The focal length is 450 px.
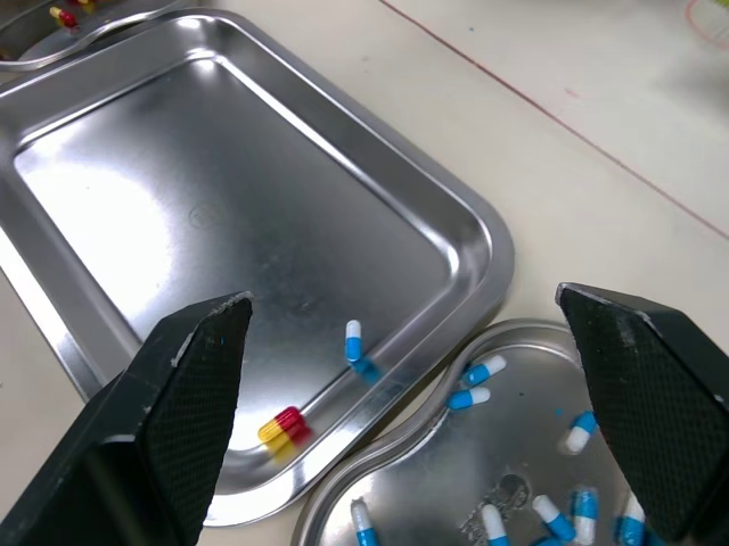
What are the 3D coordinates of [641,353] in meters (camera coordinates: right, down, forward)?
(0.046, 0.013, 0.072)

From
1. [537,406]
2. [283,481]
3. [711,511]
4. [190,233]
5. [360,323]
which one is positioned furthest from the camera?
[190,233]

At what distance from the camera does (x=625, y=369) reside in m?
0.076

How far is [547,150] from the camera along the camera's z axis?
0.288 m

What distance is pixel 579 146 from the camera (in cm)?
29.1

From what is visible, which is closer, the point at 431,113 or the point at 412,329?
the point at 412,329

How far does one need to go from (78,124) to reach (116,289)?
137 mm

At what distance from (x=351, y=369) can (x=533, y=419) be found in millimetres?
89

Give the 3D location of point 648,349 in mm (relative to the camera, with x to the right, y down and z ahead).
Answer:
(45, 12, 70)

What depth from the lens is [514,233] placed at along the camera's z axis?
254mm

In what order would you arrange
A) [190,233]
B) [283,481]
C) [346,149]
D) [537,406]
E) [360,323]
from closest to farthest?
[283,481] → [537,406] → [360,323] → [190,233] → [346,149]

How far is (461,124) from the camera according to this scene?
0.298 metres

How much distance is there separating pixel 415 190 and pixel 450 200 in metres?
0.024

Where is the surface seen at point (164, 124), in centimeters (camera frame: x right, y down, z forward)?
(-13.5, -10.0, 29.7)

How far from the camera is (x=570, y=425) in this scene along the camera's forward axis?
0.665ft

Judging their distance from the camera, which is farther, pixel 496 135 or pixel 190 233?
pixel 496 135

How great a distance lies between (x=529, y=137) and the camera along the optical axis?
0.294 meters

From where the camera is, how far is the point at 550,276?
0.788 feet

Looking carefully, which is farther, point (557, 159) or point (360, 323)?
point (557, 159)

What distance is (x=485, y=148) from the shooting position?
0.287 m

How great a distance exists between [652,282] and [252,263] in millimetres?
220

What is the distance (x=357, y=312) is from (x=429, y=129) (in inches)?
5.51

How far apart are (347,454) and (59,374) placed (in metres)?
0.145
